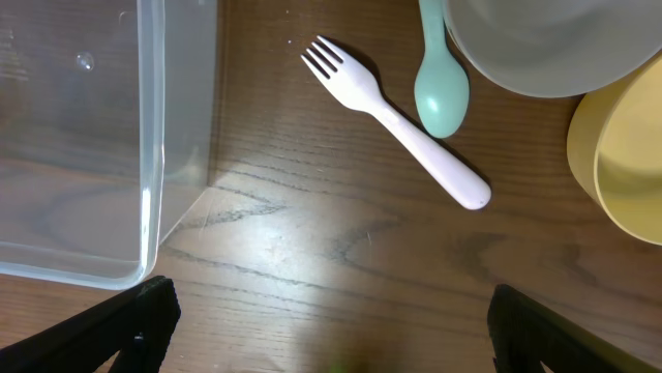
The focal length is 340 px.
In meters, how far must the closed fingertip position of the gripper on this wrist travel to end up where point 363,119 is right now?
0.153

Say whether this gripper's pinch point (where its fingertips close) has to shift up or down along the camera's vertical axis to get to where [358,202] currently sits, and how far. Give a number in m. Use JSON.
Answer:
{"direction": "up", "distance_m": 0.022}

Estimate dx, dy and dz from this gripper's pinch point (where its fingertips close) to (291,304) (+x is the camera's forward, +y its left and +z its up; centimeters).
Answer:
(18.1, 3.0, -6.3)

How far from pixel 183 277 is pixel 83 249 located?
0.083 m

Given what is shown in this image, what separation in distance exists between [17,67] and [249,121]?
15.9cm

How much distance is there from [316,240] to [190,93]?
0.136 metres

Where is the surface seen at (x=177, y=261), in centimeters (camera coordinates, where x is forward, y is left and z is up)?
(26.8, 12.1, -6.1)

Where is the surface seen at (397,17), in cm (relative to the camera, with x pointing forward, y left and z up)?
(20.3, -4.2, 10.2)

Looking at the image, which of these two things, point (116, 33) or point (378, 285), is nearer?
point (116, 33)

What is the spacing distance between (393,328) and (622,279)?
0.582 ft

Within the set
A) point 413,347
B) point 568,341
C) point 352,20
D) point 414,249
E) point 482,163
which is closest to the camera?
point 568,341

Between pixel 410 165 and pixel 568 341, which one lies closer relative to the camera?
pixel 568 341

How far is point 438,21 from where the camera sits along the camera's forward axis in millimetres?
198

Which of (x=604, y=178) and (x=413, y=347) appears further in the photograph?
(x=413, y=347)

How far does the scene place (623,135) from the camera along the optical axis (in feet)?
0.701

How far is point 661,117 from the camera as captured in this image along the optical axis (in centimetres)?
21.0

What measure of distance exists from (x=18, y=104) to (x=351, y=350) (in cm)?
31.3

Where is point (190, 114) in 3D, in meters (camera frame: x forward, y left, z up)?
(0.228, 0.093, 0.048)

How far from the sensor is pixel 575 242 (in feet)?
0.803

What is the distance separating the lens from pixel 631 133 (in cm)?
21.3

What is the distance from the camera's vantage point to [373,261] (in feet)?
0.848

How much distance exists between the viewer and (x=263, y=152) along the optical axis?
0.235m

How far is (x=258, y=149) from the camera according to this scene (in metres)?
0.235

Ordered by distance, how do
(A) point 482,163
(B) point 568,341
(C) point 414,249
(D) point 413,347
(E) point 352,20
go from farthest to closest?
(D) point 413,347, (C) point 414,249, (A) point 482,163, (E) point 352,20, (B) point 568,341

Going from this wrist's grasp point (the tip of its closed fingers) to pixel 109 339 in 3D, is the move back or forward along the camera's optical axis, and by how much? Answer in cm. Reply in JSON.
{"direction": "back", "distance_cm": 2.6}

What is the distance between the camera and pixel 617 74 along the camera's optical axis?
6.50 inches

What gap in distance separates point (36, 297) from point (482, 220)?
372mm
